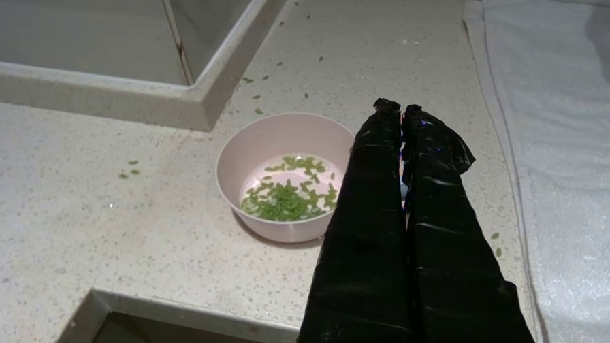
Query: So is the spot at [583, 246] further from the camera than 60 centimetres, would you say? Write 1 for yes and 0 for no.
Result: 0
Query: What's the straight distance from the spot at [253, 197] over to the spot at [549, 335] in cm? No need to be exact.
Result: Between the spot at [253, 197] and the spot at [549, 335], the distance is 25 centimetres.
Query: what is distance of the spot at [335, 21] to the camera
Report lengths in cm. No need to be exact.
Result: Relative to the camera, the spot at [335, 21] sits at a depth of 59 centimetres.
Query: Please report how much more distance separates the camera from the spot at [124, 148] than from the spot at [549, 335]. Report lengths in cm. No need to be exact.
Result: Depth-wise, the spot at [124, 148] exceeds the spot at [549, 335] by 16 centimetres.
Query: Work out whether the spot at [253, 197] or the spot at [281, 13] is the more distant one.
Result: Of the spot at [253, 197] and the spot at [281, 13], the camera is farther from the spot at [281, 13].
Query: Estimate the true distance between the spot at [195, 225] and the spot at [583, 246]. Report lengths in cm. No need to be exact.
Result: A string stretched from the spot at [195, 225] to the spot at [583, 246] would measure 32 centimetres.
